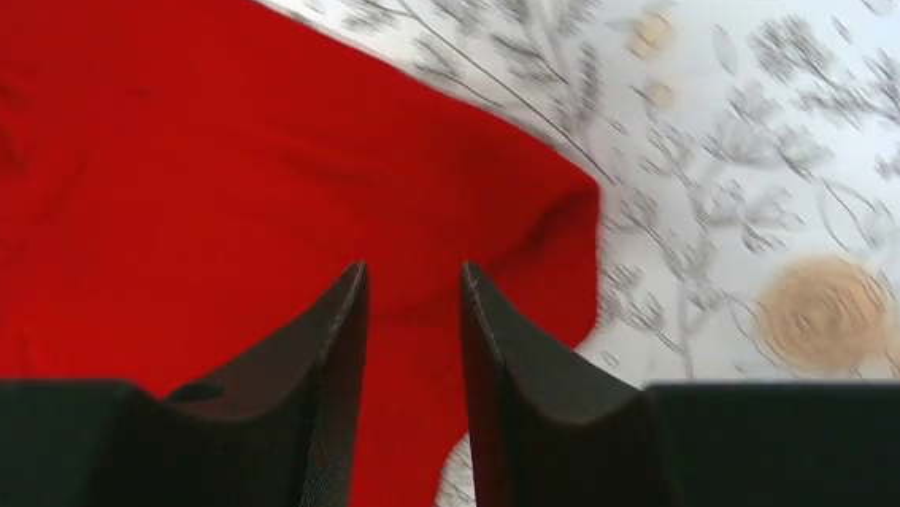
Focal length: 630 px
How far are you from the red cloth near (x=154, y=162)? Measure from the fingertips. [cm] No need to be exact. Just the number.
14

